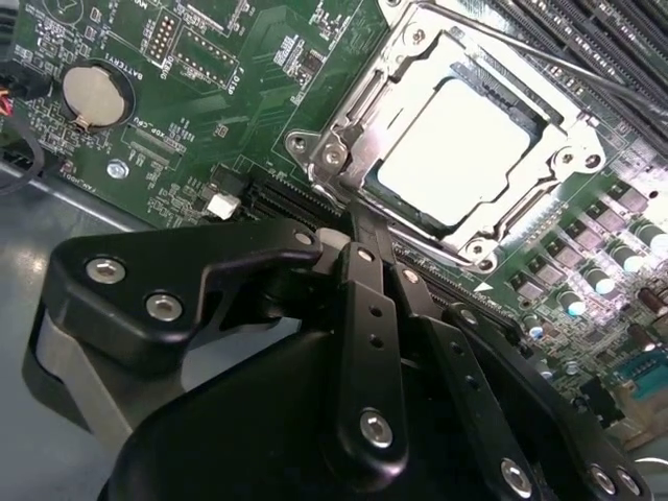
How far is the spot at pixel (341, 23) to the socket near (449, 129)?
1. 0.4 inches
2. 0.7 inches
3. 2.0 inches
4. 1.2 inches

3. 2.0 inches

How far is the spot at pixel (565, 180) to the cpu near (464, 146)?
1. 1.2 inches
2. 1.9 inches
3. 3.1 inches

2. 1.9 inches

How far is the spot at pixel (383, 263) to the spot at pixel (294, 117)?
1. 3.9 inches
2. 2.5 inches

2. 2.5 inches

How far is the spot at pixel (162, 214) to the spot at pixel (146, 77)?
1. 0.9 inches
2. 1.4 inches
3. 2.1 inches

3. 2.1 inches

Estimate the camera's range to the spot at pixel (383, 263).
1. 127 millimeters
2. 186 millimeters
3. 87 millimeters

1. 127 millimeters

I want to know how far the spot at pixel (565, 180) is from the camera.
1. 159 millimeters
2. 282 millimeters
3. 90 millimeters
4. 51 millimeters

1. 159 millimeters

